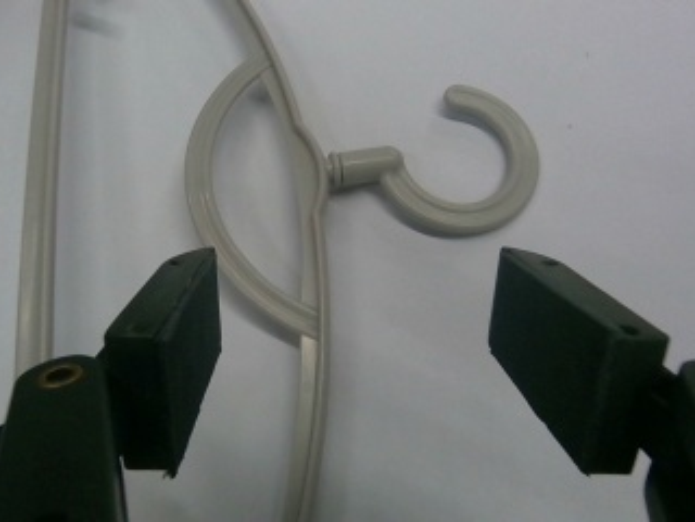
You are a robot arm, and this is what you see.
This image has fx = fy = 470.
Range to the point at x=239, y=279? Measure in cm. From where the picture was taken, the point at x=239, y=279 is about 17.5 centimetres away.
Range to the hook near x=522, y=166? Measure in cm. From where the picture was taken, the hook near x=522, y=166 is about 19.2 centimetres away.
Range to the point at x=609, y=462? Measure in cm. From where the picture was taken, the point at x=609, y=462 is about 7.6 centimetres away.
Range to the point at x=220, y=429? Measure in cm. From where the picture was taken, the point at x=220, y=429 is about 15.9 centimetres away.
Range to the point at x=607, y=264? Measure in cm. From where the picture was taken, the point at x=607, y=264 is about 18.1 centimetres away.
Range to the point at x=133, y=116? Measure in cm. From where the picture was taken, the point at x=133, y=116 is about 20.2 centimetres away.
